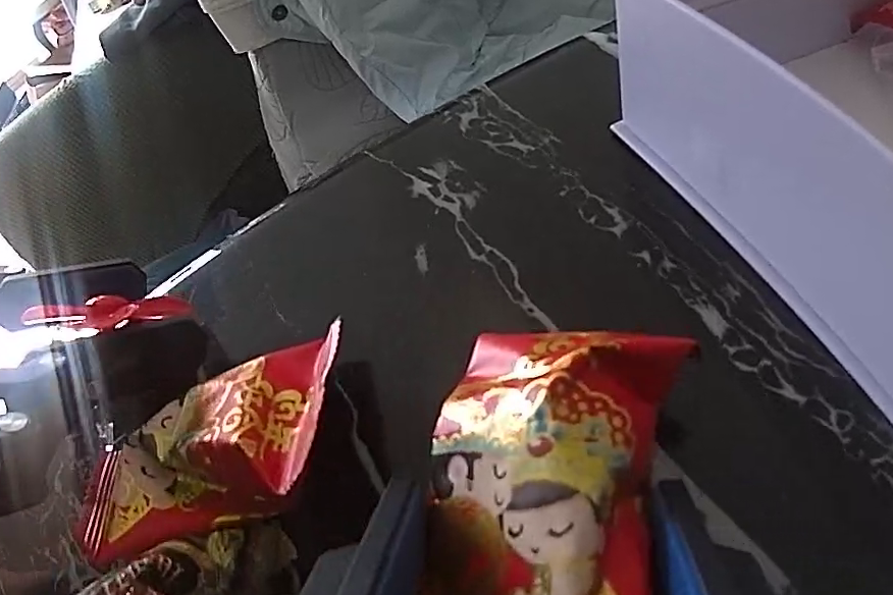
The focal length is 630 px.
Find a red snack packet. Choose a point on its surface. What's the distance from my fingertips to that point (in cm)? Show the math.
Where the fingertips would meet: at (538, 505), depth ≈ 12.9 cm
Red snack packet: at (541, 443), depth ≈ 10.8 cm
Forward = object depth - fingertip depth = 10.8 - 12.9 = -2.1 cm
Right of the fingertips ≈ 0.0 cm
Down from the fingertips ≈ -1.7 cm
Distance = √(forward² + right² + down²) = √((-2.1)² + 0.0² + (-1.7)²) = 2.7 cm
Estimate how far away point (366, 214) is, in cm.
19.3
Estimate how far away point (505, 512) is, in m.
0.106
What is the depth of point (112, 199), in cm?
76.5
